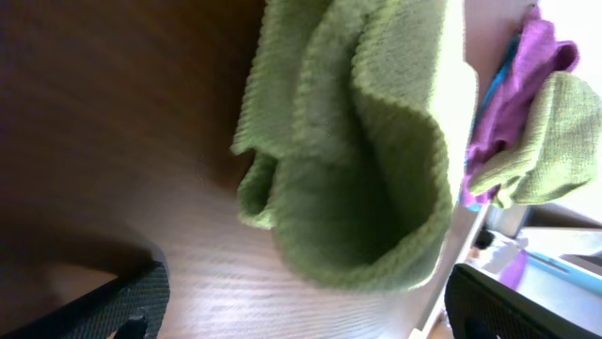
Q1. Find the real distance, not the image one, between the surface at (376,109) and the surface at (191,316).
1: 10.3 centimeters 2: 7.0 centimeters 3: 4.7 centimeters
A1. 1: 10.3 centimeters

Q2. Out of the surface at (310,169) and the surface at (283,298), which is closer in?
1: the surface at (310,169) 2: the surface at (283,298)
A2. 1: the surface at (310,169)

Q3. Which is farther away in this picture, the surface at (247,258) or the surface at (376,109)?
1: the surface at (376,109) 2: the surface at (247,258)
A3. 2: the surface at (247,258)

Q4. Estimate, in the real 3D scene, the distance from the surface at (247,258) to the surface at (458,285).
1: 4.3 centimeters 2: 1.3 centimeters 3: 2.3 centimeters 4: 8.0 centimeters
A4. 4: 8.0 centimeters

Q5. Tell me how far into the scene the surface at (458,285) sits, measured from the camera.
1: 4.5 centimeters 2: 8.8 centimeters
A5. 2: 8.8 centimeters

